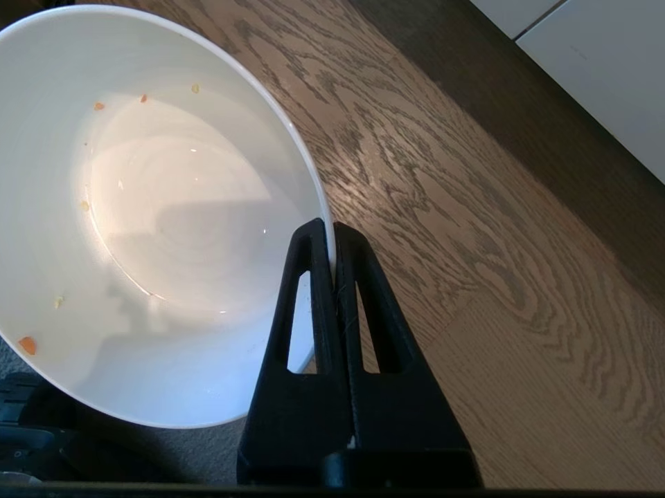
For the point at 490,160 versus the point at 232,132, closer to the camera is the point at 232,132.
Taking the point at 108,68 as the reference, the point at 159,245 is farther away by 4 cm.
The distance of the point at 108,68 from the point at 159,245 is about 7 cm.
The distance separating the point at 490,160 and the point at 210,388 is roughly 55 cm.
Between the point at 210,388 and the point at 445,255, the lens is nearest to the point at 210,388.
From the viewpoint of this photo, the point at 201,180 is 16 cm away.
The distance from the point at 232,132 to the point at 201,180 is 2 cm.
